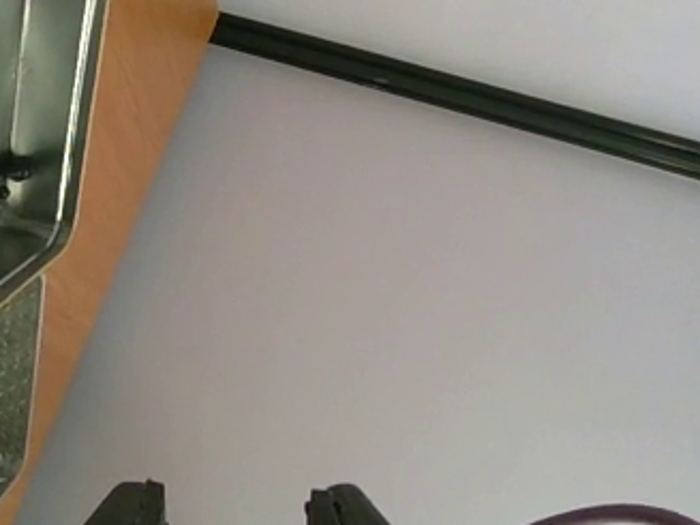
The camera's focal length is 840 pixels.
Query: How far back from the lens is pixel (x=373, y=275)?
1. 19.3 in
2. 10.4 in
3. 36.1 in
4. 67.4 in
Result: 3
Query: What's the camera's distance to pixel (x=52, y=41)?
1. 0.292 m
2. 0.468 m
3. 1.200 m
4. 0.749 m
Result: 2
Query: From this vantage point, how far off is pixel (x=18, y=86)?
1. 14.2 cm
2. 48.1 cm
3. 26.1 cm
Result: 2
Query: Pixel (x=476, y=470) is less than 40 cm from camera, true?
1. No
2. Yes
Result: 1
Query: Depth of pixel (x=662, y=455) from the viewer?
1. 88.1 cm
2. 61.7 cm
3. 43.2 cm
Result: 1
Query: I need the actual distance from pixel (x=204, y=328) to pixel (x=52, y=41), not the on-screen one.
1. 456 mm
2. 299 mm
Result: 1
